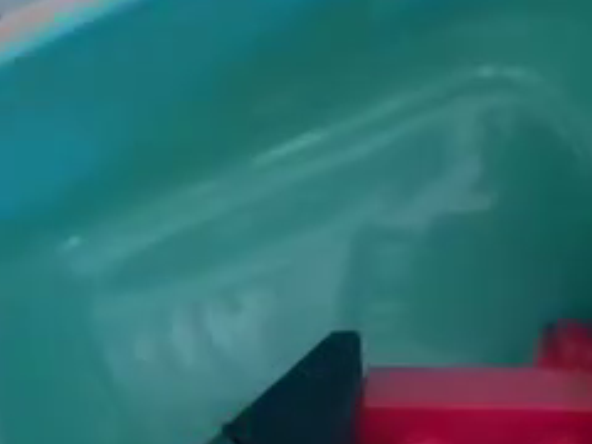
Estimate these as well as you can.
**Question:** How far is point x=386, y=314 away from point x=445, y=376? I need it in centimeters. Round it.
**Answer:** Around 10cm.

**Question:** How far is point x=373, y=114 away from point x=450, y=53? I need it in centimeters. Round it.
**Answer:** Around 2cm.

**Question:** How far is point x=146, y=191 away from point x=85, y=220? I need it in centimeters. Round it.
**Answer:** Around 2cm.

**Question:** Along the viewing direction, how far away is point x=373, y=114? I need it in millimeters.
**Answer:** It's 187mm away.

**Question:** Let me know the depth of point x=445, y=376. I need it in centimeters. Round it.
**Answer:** The depth is 10cm.

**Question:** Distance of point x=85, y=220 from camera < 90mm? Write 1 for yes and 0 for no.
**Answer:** 0

